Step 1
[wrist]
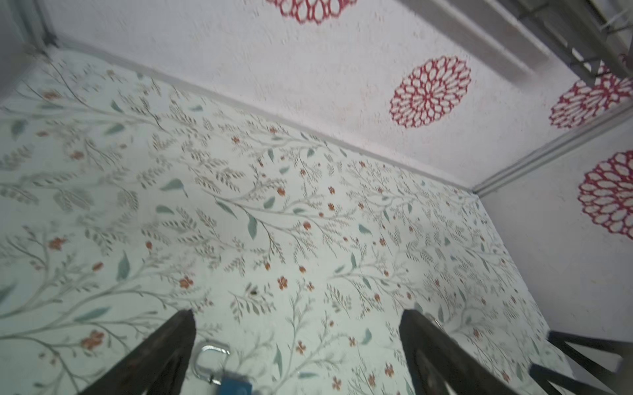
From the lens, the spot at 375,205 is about 50.1 cm away.
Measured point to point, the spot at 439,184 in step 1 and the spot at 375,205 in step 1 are 31.9 cm apart.
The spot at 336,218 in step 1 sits 43.1 cm from the camera.
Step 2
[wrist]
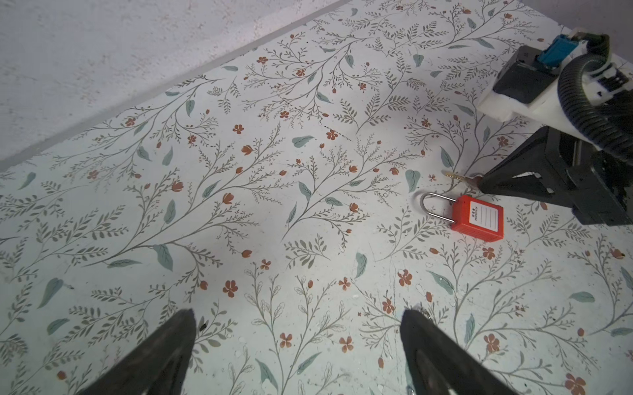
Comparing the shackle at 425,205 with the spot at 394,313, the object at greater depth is the shackle at 425,205.
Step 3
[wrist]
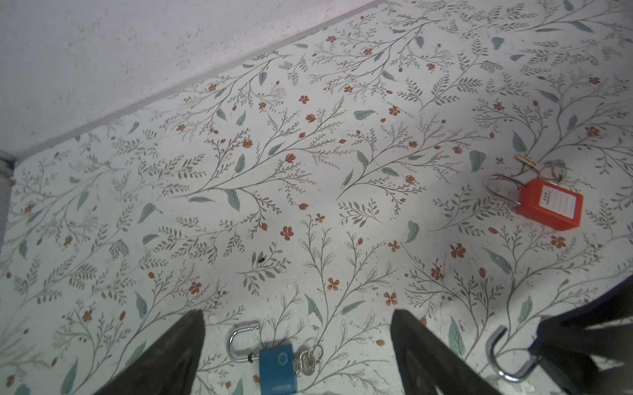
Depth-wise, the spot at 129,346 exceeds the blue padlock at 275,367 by 3.8 cm.
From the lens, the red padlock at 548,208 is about 23.7 cm away.
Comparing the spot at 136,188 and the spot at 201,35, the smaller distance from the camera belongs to the spot at 136,188.
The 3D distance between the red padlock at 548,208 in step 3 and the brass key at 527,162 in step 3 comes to 6.8 cm.
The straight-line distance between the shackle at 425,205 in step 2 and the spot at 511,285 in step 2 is 11.6 cm.
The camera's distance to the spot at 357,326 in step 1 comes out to 33.9 cm.
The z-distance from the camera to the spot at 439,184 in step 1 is 67.7 cm.
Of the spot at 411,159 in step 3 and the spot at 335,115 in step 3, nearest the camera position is the spot at 411,159 in step 3.
